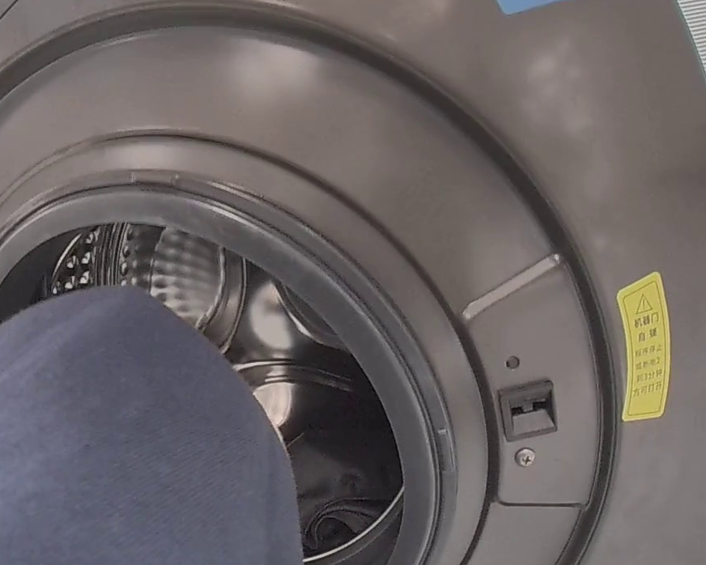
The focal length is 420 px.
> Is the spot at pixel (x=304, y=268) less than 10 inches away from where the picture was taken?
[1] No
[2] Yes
[2] Yes
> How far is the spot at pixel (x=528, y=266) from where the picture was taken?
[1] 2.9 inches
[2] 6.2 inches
[2] 6.2 inches
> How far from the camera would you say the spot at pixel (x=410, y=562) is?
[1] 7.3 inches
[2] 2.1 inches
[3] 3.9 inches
[1] 7.3 inches
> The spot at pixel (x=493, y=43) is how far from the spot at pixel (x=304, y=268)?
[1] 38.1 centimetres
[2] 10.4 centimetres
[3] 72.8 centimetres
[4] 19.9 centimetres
[2] 10.4 centimetres
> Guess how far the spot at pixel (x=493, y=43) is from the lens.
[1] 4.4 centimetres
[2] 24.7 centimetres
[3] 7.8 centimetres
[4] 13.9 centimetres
[4] 13.9 centimetres
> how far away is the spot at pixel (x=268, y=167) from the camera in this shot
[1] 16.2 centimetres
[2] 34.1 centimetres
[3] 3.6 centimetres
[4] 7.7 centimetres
[1] 16.2 centimetres
